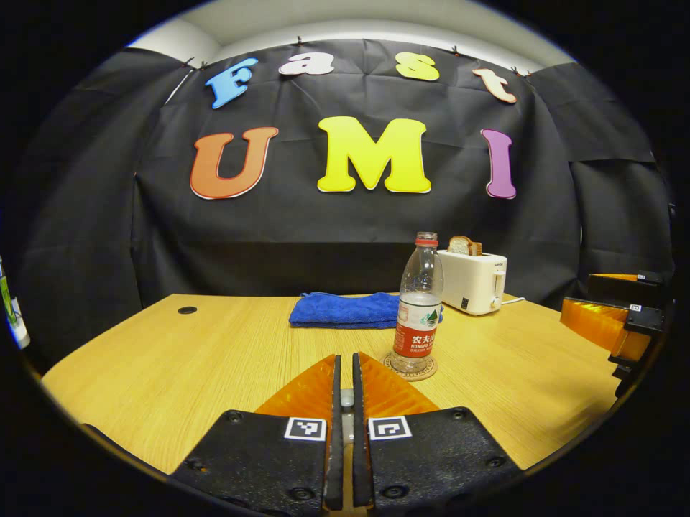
Which is closer to the camera if you compare the surface at (195, 234) and the surface at (443, 402)? Reply in plain English. Answer: That would be the surface at (443, 402).
How far apart, point to point, are the surface at (395, 106) and the surface at (405, 374) (centimeters)? Reply in plain English. Answer: Approximately 85 centimeters.
closer one? the surface at (183, 401) / the surface at (395, 106)
Reply in plain English. Answer: Should be the surface at (183, 401).
In this picture, how far from the camera is the surface at (405, 374) (centimeters)? Reply in plain English. Answer: Its depth is about 28 centimeters.
Could you estimate how far the surface at (421, 99) is from the camera (centimeters)? Reply in plain English. Answer: 61 centimeters or so.
Looking at this photo, what's the depth of the surface at (300, 176) (centimeters)? Reply in plain English. Answer: 62 centimeters or so.
Give me the direct distance from the surface at (195, 234) to the surface at (183, 401). Measure in centimeters. Reply in plain English. Answer: ~58 centimeters
